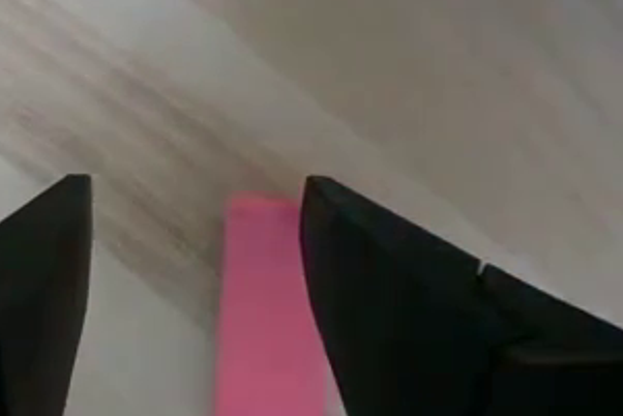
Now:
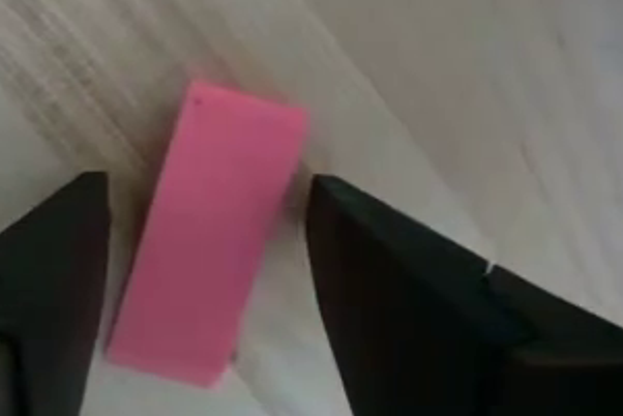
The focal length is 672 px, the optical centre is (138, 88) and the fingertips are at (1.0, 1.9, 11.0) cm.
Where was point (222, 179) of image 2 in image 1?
[274, 275]
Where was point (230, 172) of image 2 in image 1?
[280, 269]
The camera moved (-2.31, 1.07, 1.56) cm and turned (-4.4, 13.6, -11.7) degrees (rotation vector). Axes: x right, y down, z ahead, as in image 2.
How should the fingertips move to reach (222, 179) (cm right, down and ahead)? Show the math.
Match in image 1: (274, 275)
Lens distortion: small
Corrected for the turn = (274, 275) rotated by (4.4, -13.6, 11.7) degrees = (79, 225)
Disparity in x = 79 - 222 = -143 px
Pixels from centre = 79 - 138 = -59 px
Depth = (focal length · move right - pixels from centre · move ahead) / disparity = (672 · (-2.31) - (-59) · 1.56) / (-143) = (-1552.32 - (-92.04)) / (-143) = -1460.28 / (-143) = 10.2 cm
Right of the camera = (x - centre x) · depth / focal length = (222 - 138) · 10.2 / 672 = 1.3 cm
Down from the camera = (y - centre y) · depth / focal length = (179 - 88) · 10.2 / 672 = 1.4 cm
From the fingertips = (right, down, depth) - fingertips = (1.3, 1.4, 10.2) - (1.0, 1.9, 11.0) = (0.3, -0.5, -0.8) cm
Is that point where the fingertips would close? yes
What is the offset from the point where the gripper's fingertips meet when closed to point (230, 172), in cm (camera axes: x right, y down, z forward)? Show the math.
Match in image 1: (280, 269)
Lens distortion: small
Corrected for the turn = (280, 269) rotated by (4.4, -13.6, 11.7) degrees = (85, 221)
Disparity in x = 85 - 230 = -145 px
Pixels from centre = 85 - 138 = -53 px
Depth = (focal length · move right - pixels from centre · move ahead) / disparity = (672 · (-2.31) - (-53) · 1.56) / (-145) = (-1552.32 - (-82.68)) / (-145) = -1469.64 / (-145) = 10.1 cm
Right of the camera = (x - centre x) · depth / focal length = (230 - 138) · 10.1 / 672 = 1.4 cm
Down from the camera = (y - centre y) · depth / focal length = (172 - 88) · 10.1 / 672 = 1.3 cm
From the fingertips = (right, down, depth) - fingertips = (1.4, 1.3, 10.1) - (1.0, 1.9, 11.0) = (0.4, -0.6, -0.9) cm
Is that point where the fingertips would close? yes
